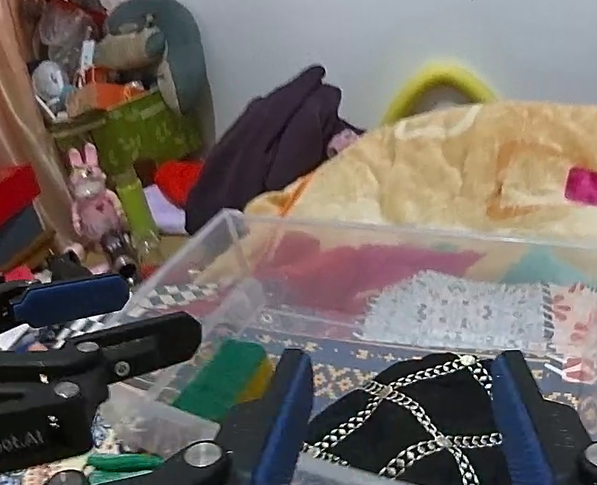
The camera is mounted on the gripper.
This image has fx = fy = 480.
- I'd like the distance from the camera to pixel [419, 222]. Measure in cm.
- roughly 68.4 cm
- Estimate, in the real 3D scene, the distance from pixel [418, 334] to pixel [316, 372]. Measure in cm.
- roughly 7.0 cm
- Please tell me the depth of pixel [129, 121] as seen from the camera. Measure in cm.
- roughly 156.2 cm
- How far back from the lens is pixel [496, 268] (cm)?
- roughly 25.4 cm
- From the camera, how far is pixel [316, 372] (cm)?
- roughly 29.5 cm
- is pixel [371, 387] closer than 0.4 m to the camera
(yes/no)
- yes
